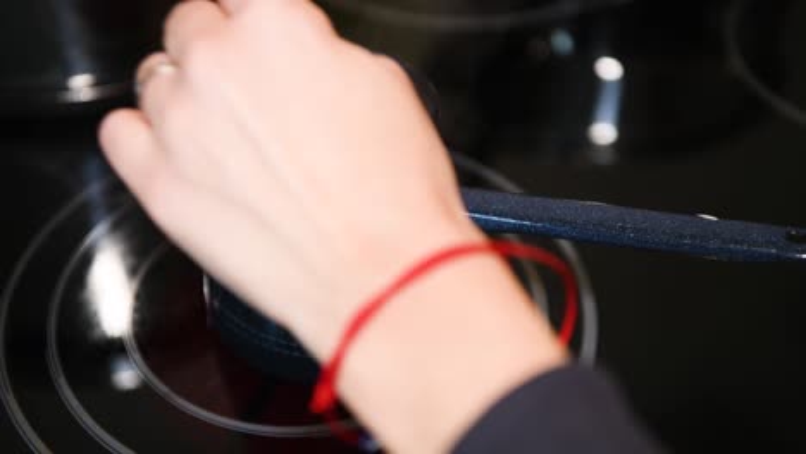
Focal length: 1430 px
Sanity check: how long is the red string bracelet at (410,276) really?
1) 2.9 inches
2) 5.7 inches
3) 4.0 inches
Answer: 1
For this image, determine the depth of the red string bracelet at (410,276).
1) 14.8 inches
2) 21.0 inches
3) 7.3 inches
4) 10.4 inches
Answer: 1
